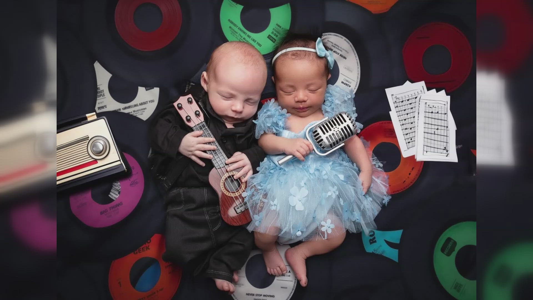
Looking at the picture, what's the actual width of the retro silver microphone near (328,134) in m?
0.051 meters
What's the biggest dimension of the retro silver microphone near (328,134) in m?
0.136 meters
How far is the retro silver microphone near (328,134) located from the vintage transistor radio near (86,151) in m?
0.395 meters
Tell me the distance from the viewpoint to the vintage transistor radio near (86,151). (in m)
0.786 meters
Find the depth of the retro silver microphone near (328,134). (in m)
0.737 meters
